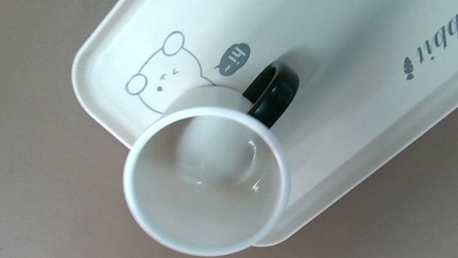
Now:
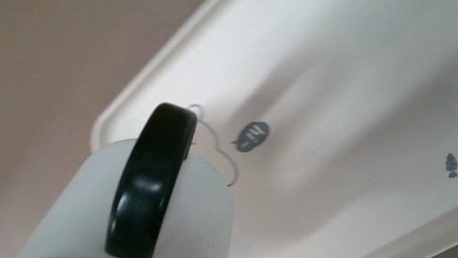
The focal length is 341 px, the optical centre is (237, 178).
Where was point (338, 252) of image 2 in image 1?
[319, 164]
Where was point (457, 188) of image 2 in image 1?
[414, 88]
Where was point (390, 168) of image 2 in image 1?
[358, 77]
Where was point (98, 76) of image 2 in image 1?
[70, 10]
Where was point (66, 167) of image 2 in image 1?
[40, 115]
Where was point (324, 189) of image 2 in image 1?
[303, 104]
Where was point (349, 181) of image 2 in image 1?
[325, 93]
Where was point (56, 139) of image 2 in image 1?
[27, 85]
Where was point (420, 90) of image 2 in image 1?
[379, 1]
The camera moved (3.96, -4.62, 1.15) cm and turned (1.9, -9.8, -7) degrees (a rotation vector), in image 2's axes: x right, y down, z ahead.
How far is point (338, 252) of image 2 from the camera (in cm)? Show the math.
Same point in image 1: (319, 164)
Lens distortion: small
With the camera's turn undone = (319, 164) rotated by (-1.9, 9.8, 7) degrees = (384, 189)
Parallax in y = 189 - 252 = -63 px
Pixels from centre = 189 - 178 = 11 px
Depth = (focal length · move down - pixels from centre · move ahead) / parallax = (341 · (-4.62) - 11 · 1.15) / (-63) = (-1575.42 - 12.65) / (-63) = -1588.07 / (-63) = 25.2 cm
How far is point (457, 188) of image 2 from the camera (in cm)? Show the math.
Same point in image 1: (414, 88)
Lens distortion: small
With the camera's turn undone = (414, 88) rotated by (-1.9, 9.8, 7) degrees = (505, 119)
Parallax in y = 119 - 188 = -69 px
Pixels from centre = 119 - 178 = -59 px
Depth = (focal length · move down - pixels from centre · move ahead) / parallax = (341 · (-4.62) - (-59) · 1.15) / (-69) = (-1575.42 - (-67.85)) / (-69) = -1507.57 / (-69) = 21.8 cm
